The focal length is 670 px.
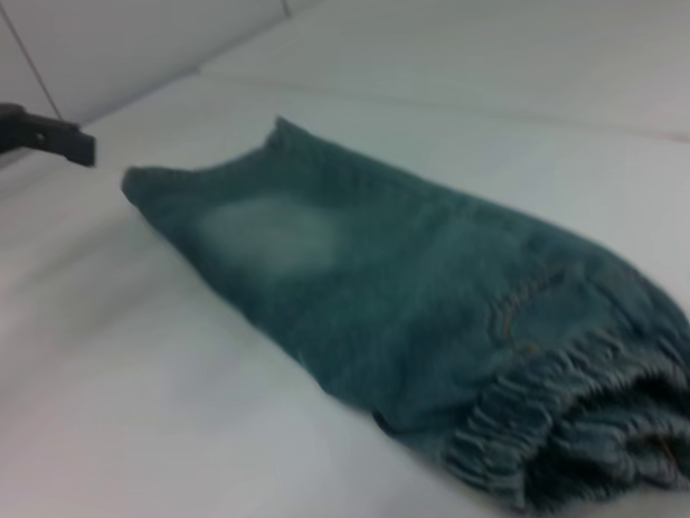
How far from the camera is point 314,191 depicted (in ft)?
1.82

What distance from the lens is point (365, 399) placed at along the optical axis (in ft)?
1.14

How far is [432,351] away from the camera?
345 millimetres

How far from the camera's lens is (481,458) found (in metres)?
0.27

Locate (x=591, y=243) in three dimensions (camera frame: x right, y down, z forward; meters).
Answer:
(0.139, -0.009, 0.383)

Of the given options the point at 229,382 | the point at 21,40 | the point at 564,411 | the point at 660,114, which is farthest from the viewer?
the point at 21,40

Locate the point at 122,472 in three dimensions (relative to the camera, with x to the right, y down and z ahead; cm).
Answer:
(-12.1, 11.6, 37.2)

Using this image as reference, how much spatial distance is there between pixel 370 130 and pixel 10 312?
35.1cm

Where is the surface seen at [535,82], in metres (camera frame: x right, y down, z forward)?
(0.178, -0.165, 0.637)

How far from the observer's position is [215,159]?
69.6cm

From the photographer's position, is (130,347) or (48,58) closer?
(130,347)

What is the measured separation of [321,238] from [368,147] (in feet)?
0.55

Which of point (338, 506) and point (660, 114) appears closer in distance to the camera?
point (338, 506)

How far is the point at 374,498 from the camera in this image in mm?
313

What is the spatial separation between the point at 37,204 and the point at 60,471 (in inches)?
16.60

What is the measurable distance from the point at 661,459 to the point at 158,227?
423 millimetres

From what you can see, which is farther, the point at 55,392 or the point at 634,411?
the point at 55,392

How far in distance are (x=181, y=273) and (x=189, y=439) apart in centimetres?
17.7

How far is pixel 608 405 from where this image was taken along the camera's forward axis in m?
0.27

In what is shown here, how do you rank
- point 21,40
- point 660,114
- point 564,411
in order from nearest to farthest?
point 564,411 → point 660,114 → point 21,40

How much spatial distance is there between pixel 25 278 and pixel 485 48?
51.7 centimetres

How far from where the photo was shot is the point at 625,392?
10.85 inches

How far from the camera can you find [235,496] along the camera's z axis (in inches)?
13.27
